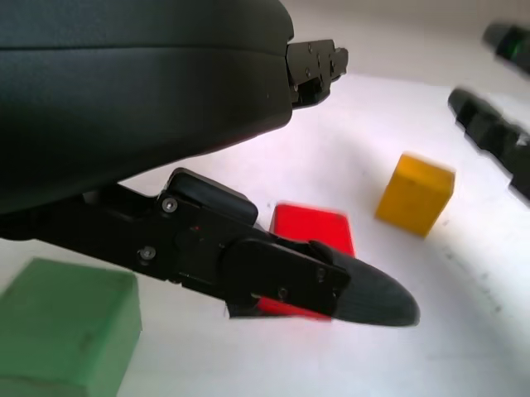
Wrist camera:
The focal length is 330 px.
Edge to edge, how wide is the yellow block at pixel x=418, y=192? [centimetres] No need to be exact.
I'd estimate 5 cm.
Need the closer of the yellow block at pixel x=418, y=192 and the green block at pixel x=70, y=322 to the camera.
The nearer one is the green block.
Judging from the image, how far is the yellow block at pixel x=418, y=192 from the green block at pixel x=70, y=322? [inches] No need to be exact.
About 10 in, straight-line.
